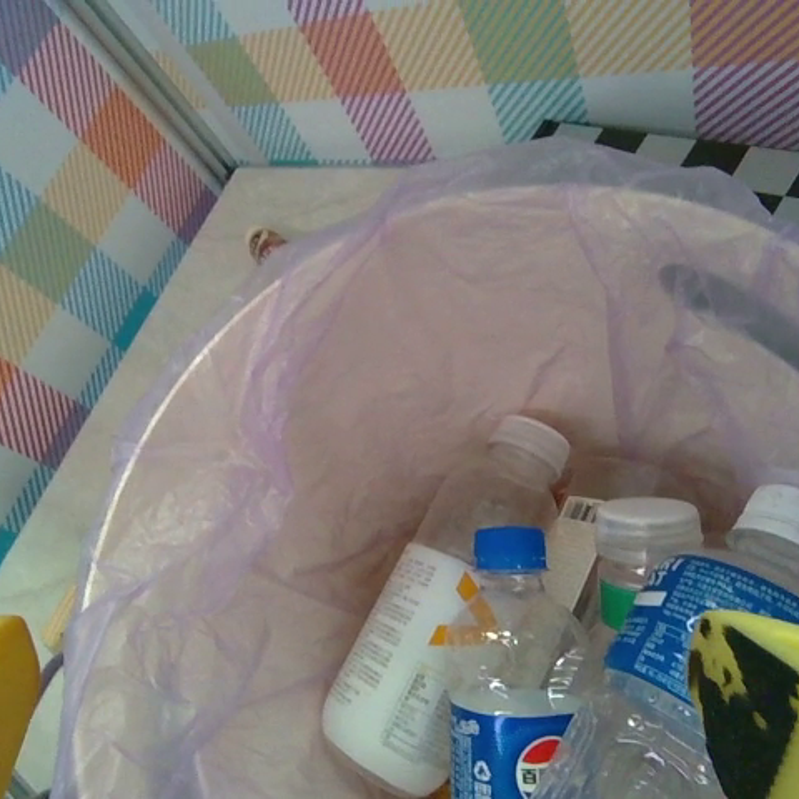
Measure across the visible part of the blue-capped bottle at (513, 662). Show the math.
Actual span ≈ 5.3 cm
Opposite edges: (448, 662), (581, 662)
Span in the image = 581 − 448 = 133 px
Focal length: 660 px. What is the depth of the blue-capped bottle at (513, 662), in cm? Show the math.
Distance = focal length × actual span ÷ span in the image = 660 × 5.3 ÷ 133 = 26.3 cm
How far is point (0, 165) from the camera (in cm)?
69.9
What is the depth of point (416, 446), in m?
0.349
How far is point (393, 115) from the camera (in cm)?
68.8
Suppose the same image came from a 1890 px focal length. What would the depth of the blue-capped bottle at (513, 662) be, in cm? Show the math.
Distance = focal length × actual span ÷ span in the image = 1890 × 5.3 ÷ 133 = 75.3 cm
